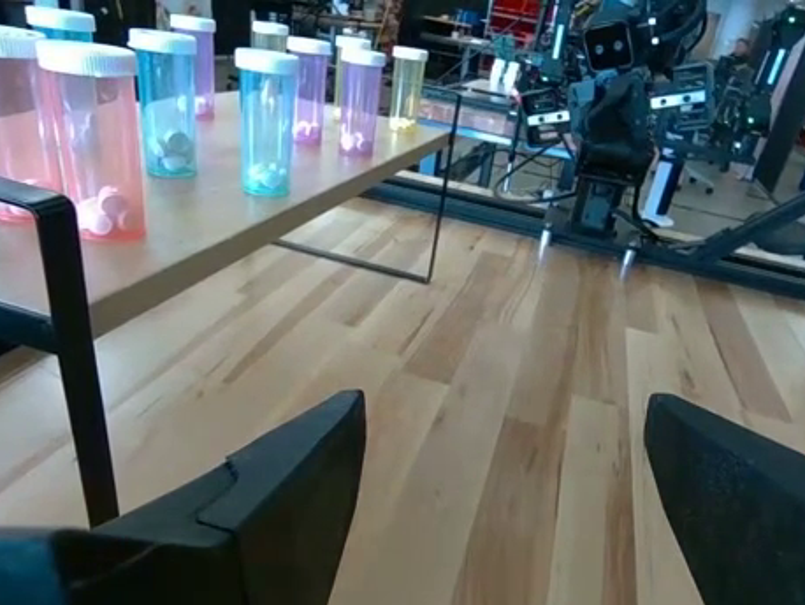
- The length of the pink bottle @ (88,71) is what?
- 6.0 cm
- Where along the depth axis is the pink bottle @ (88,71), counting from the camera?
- 16.8 cm
